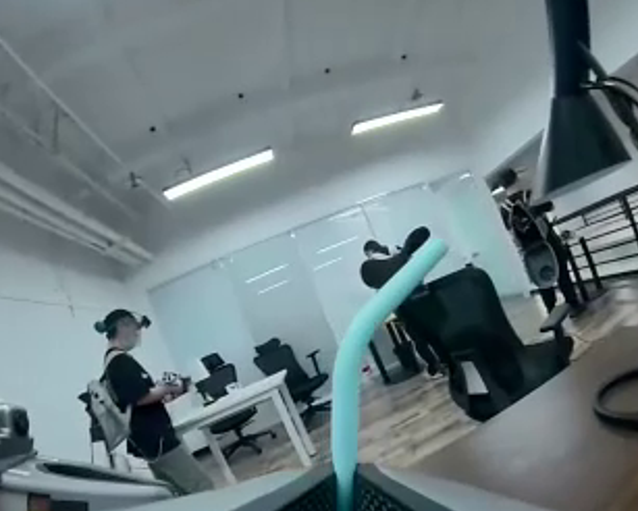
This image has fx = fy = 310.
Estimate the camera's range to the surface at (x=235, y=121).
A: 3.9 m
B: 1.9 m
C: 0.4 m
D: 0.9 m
A

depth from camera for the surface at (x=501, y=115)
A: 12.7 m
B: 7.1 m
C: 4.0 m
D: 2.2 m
C

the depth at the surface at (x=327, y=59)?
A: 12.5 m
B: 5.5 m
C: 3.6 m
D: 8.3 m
C

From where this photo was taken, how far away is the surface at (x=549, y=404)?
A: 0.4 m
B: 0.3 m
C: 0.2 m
A

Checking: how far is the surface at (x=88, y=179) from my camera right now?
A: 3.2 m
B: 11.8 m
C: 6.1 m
A

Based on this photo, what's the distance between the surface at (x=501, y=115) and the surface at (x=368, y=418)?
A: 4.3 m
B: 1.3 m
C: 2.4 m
A

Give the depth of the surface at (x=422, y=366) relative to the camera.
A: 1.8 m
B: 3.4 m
B

